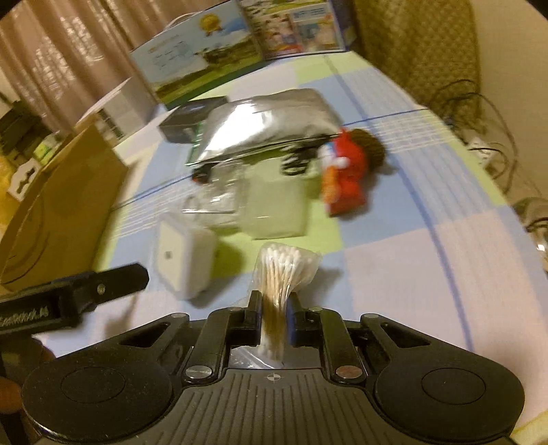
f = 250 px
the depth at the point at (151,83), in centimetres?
It's 50.4 cm away.
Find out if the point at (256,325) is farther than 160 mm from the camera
no
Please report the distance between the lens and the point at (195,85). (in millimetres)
It's roughly 539 mm from the lens.
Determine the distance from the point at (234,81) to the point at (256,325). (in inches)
Around 24.1 in, point to point.
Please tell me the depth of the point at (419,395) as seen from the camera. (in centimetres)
Roughly 4.4 cm.
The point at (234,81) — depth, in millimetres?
Close to 536 mm.
